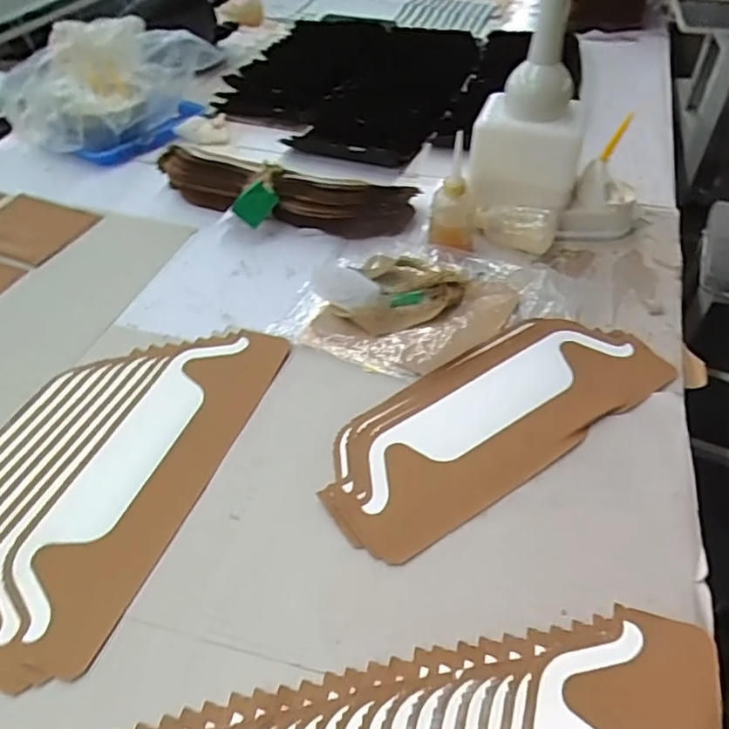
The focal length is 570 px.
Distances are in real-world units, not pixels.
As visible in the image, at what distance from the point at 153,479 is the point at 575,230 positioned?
686 millimetres

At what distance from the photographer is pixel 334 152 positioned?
111.0 cm

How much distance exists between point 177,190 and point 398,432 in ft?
2.185

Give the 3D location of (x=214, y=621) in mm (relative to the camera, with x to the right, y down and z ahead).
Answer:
(-130, 223, 499)

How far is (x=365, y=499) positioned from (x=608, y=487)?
9.49 inches

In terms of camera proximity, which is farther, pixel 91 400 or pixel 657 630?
pixel 91 400

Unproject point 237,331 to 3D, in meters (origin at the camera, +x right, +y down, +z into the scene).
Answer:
(-0.166, -0.043, 0.750)

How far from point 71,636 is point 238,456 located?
0.730 ft

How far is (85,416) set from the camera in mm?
679

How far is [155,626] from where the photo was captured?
0.503 meters

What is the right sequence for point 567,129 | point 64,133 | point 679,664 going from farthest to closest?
point 64,133 > point 567,129 > point 679,664

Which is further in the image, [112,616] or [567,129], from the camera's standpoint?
[567,129]

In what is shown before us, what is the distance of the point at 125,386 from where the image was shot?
70.3 cm

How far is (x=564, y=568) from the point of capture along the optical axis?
0.515 metres

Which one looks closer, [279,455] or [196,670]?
[196,670]

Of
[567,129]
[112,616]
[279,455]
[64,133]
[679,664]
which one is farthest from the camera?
[64,133]

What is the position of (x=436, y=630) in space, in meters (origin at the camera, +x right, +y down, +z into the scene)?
(0.060, 0.223, 0.482)

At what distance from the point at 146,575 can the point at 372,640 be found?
8.73 inches

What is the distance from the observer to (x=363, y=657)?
46.9 cm

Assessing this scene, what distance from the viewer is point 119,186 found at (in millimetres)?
1148

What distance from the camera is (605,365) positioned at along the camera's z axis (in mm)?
684

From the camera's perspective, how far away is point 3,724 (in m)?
0.449

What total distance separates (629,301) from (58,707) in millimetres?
757
